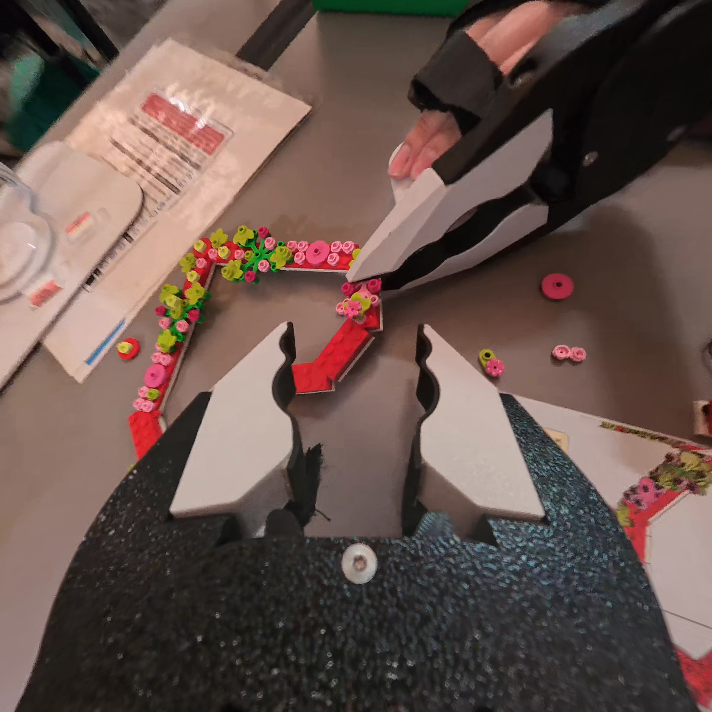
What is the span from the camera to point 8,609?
0.619 ft

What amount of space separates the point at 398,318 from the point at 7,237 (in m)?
0.350

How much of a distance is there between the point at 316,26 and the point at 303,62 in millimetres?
44

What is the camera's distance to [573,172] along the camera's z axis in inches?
5.20

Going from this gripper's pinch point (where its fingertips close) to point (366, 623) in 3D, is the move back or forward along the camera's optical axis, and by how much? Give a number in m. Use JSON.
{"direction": "back", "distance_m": 0.109}

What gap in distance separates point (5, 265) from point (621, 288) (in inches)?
17.85

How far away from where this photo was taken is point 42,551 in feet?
0.636

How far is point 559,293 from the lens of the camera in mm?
169

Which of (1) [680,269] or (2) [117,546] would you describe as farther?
(1) [680,269]

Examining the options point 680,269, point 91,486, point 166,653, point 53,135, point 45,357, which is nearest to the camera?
point 166,653

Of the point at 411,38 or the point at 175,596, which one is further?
the point at 411,38

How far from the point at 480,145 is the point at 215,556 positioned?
141 mm

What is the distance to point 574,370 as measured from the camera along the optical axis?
0.525ft

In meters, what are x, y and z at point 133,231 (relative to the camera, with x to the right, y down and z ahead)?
(-0.186, -0.104, 0.249)

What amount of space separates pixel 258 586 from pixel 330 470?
128mm

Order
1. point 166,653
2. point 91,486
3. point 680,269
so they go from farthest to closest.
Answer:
point 91,486 > point 680,269 > point 166,653

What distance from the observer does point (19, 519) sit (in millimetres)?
203

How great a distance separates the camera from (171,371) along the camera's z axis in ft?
0.664

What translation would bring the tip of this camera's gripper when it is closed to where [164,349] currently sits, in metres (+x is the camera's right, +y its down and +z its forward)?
(-0.126, 0.011, 0.045)

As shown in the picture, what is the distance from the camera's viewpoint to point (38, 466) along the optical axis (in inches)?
8.30

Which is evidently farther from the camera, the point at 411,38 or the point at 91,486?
the point at 411,38

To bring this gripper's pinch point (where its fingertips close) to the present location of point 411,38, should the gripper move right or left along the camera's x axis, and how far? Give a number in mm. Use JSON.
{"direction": "right", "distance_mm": 45}

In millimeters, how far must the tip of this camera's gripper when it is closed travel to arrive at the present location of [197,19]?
402

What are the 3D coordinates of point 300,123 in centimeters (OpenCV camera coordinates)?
(-4.5, -18.8, 24.2)

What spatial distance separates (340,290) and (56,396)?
0.227m

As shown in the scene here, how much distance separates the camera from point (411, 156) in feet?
0.456

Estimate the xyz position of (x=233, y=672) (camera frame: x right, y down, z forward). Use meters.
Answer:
(-0.016, 0.041, 0.039)
